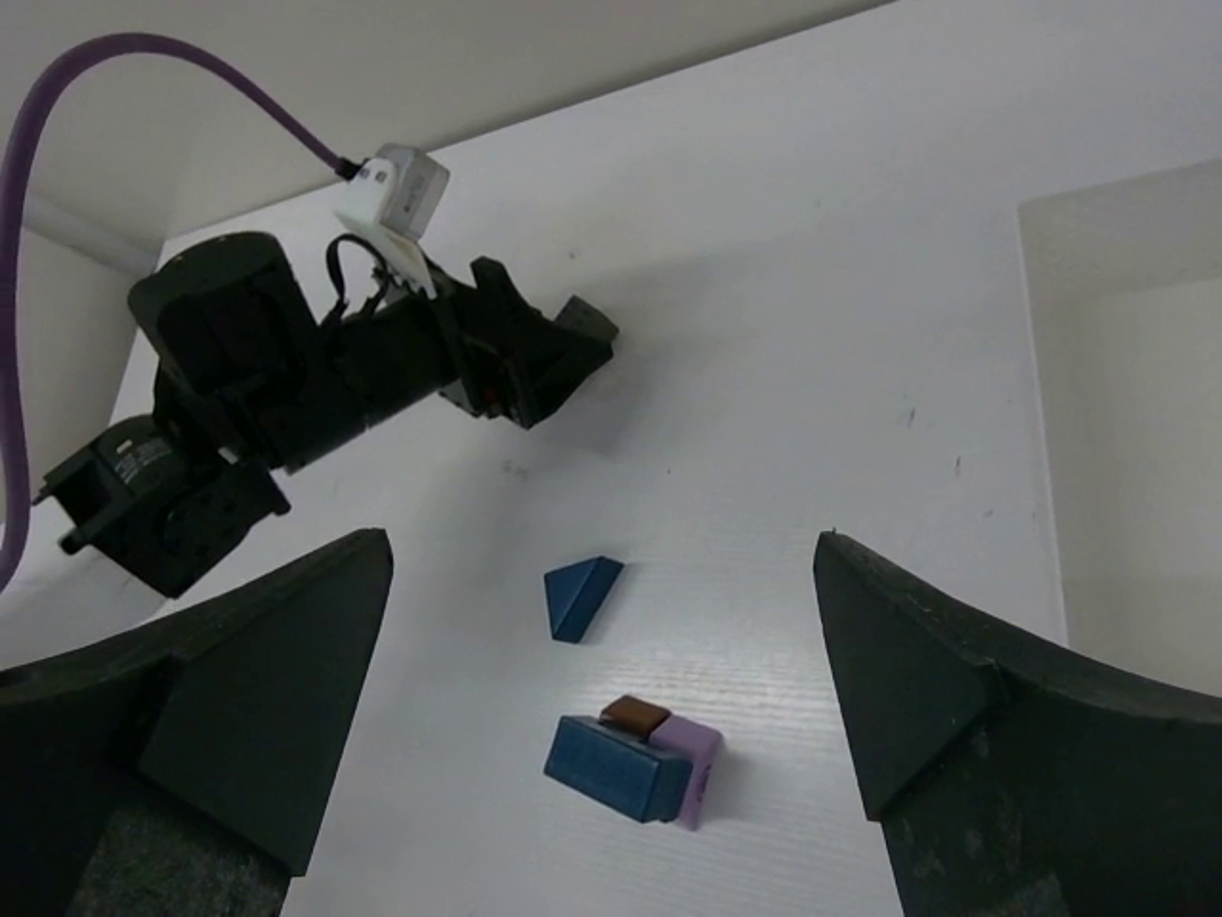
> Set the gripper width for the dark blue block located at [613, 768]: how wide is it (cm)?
~3.3 cm.
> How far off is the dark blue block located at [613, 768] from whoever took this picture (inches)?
~13.9 in.
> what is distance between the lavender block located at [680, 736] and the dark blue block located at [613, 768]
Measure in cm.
~5.6 cm.
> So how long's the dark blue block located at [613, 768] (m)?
~0.069 m.
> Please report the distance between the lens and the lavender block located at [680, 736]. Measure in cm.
~39.6 cm.
